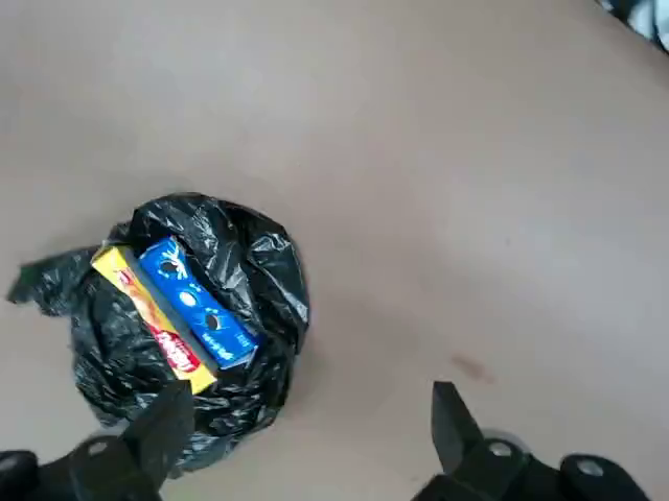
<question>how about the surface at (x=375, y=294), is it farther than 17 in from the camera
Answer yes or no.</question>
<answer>Yes.</answer>
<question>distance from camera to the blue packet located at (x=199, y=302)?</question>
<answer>I'd say 0.502 m.</answer>
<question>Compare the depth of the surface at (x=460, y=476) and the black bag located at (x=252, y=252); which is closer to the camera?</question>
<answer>The surface at (x=460, y=476) is nearer.</answer>
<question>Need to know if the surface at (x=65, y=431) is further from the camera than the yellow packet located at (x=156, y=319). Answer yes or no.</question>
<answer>Yes.</answer>
